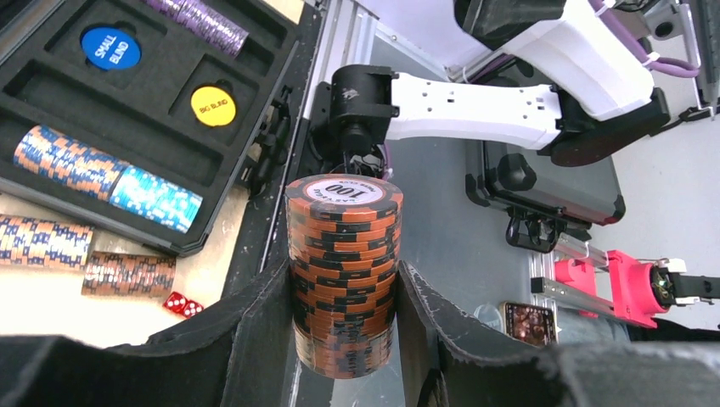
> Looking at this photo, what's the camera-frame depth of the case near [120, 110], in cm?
About 35.2 cm.
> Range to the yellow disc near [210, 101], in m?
I'd estimate 0.409 m.
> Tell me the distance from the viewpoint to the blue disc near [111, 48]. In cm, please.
36.5 cm, roughly.
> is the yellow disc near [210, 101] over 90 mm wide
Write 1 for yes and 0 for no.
0
